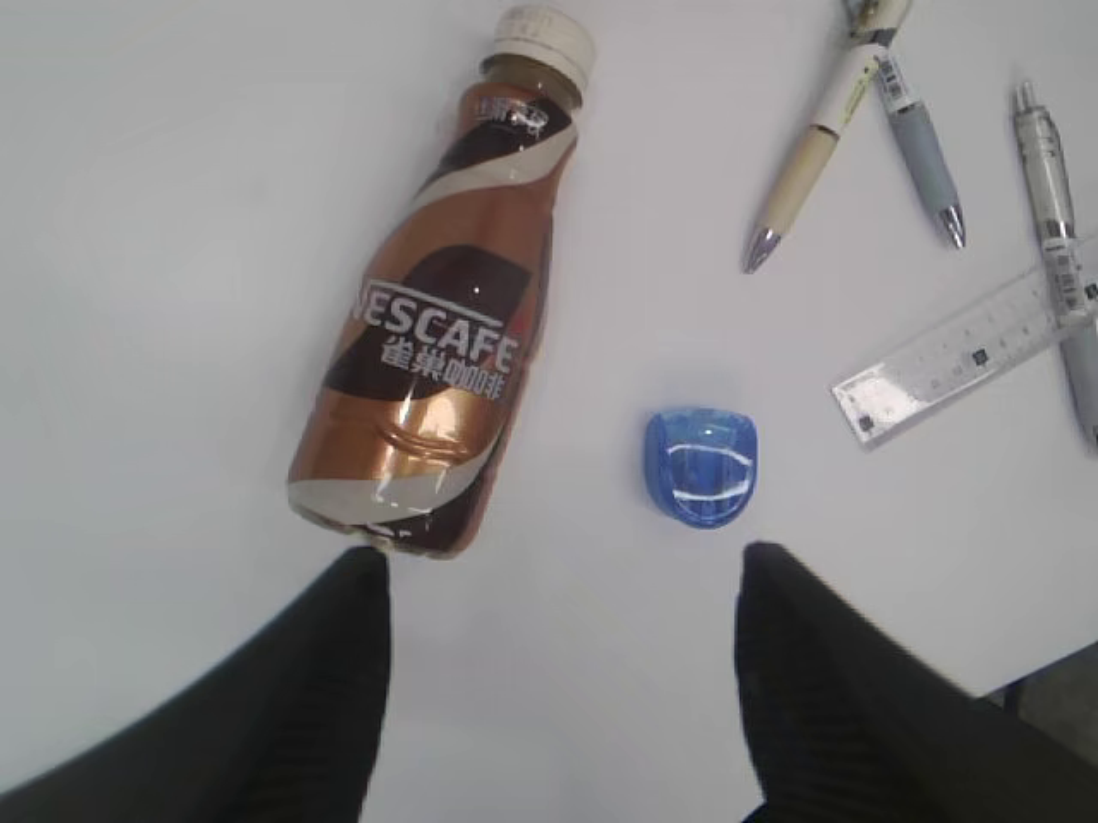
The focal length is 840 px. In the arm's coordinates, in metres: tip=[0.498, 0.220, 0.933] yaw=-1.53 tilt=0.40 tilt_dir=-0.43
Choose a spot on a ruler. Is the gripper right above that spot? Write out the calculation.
Ruler: pixel (1013, 324)
Spot straight below the gripper: (480, 488)
Error right in the picture ≈ 0.207 m
Error up in the picture ≈ 0.054 m
Picture right, in the arm's axes = (cos(yaw), sin(yaw)) = (cos(-1.53), sin(-1.53)) = (0.041, -0.999)
Picture up, in the arm's axes = (-sin(yaw), cos(yaw)) = (0.999, 0.041)
Move = error right × picture right + error up × picture up = 0.207 × (0.041, -0.999) + 0.054 × (0.999, 0.041) = (0.062, -0.205) m
Goal = tip + move = (0.498, 0.220) + (0.062, -0.205) = (0.560, 0.015) m
Distance to move = √(0.062² + (-0.205)²) = 0.214 m
Lined up (within 0.02 m)? 0.214 ≥ 0.02, so no
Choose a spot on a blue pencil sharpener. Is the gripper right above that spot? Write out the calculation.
Blue pencil sharpener: pixel (699, 450)
Spot straight below the gripper: (480, 488)
Error right in the picture ≈ 0.077 m
Error up in the picture ≈ 0.008 m
Picture right, in the arm's axes = (cos(yaw), sin(yaw)) = (cos(-1.53), sin(-1.53)) = (0.041, -0.999)
Picture up, in the arm's axes = (-sin(yaw), cos(yaw)) = (0.999, 0.041)
Move = error right × picture right + error up × picture up = 0.077 × (0.041, -0.999) + 0.008 × (0.999, 0.041) = (0.011, -0.077) m
Goal = tip + move = (0.498, 0.220) + (0.011, -0.077) = (0.509, 0.143) m
Distance to move = √(0.011² + (-0.077)²) = 0.078 m
Lined up (within 0.02 m)? 0.078 ≥ 0.02, so no
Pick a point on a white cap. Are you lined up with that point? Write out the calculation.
White cap: pixel (539, 33)
Spot straight below the gripper: (480, 488)
Error right in the picture ≈ 0.017 m
Error up in the picture ≈ 0.133 m
Picture right, in the arm's axes = (cos(yaw), sin(yaw)) = (cos(-1.53), sin(-1.53)) = (0.041, -0.999)
Picture up, in the arm's axes = (-sin(yaw), cos(yaw)) = (0.999, 0.041)
Move = error right × picture right + error up × picture up = 0.017 × (0.041, -0.999) + 0.133 × (0.999, 0.041) = (0.134, -0.012) m
Goal = tip + move = (0.498, 0.220) + (0.134, -0.012) = (0.632, 0.208) m
Distance to move = √(0.134² + (-0.012)²) = 0.135 m
Lined up (within 0.02 m)? 0.135 ≥ 0.02, so no
